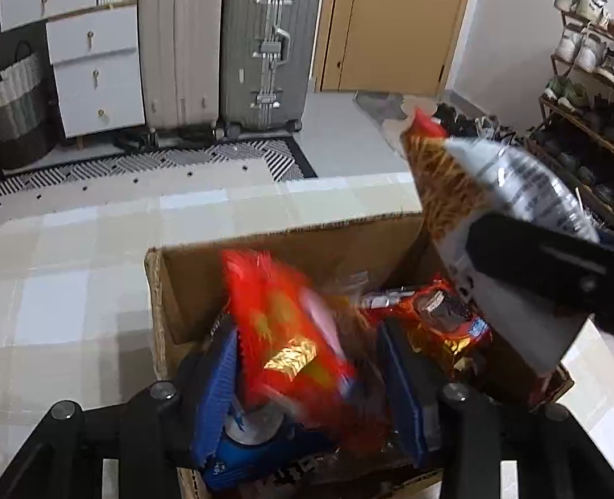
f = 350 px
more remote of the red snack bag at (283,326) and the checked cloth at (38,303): The checked cloth
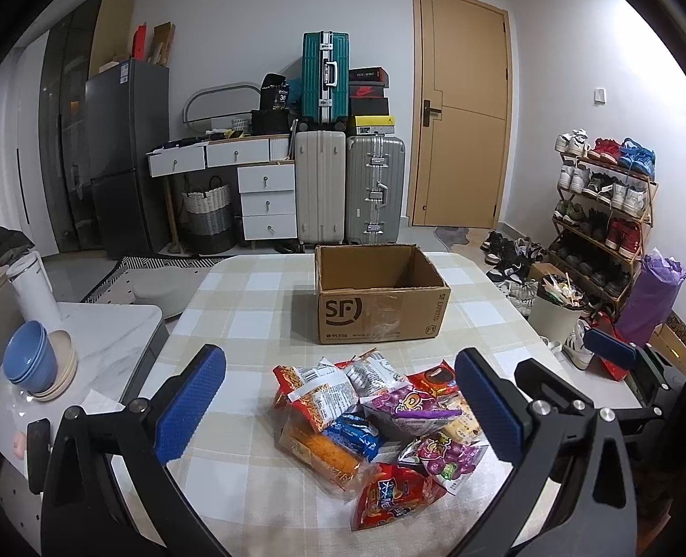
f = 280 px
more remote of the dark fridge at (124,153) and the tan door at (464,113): The tan door
